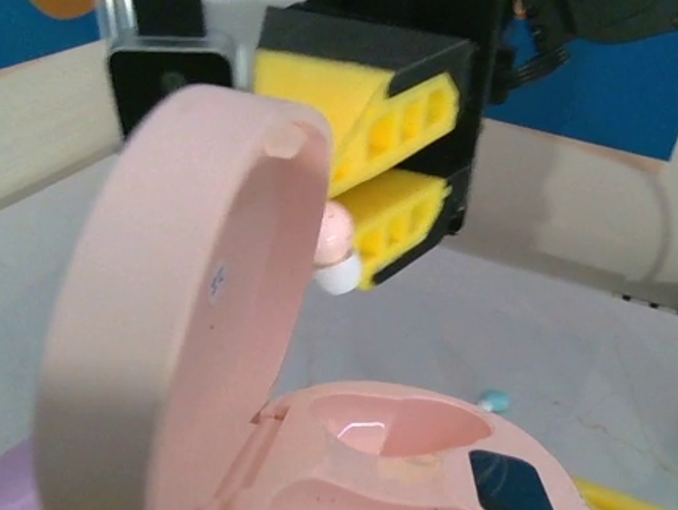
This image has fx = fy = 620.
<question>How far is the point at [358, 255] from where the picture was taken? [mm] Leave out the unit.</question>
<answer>164</answer>
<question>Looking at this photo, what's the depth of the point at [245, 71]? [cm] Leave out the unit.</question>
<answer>22.4</answer>
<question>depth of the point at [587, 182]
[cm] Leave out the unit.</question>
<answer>65.2</answer>
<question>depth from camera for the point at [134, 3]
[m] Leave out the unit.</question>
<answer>0.213</answer>
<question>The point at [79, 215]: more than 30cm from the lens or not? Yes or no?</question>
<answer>Yes</answer>
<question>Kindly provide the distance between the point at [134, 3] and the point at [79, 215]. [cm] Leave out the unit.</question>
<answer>52.2</answer>
